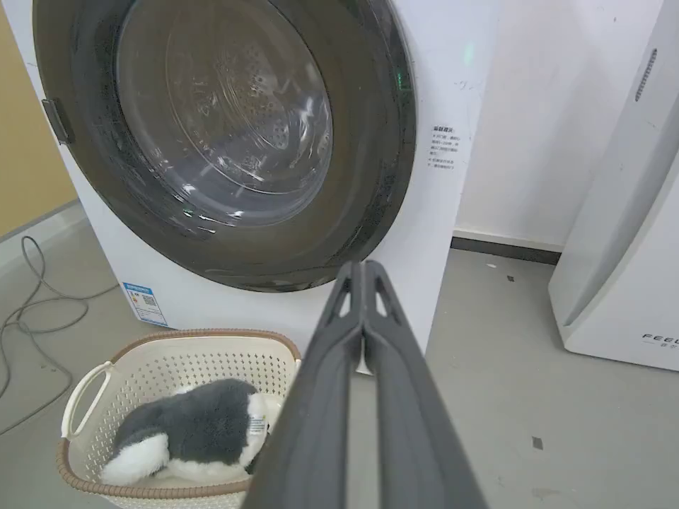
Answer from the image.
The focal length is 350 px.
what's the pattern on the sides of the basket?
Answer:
lots of small holes
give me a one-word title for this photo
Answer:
laundry
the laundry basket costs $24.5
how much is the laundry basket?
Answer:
the laundry basket costs $24.5.
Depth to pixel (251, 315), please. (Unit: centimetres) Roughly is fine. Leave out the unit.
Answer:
64
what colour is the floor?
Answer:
grey
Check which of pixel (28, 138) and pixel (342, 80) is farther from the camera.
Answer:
pixel (28, 138)
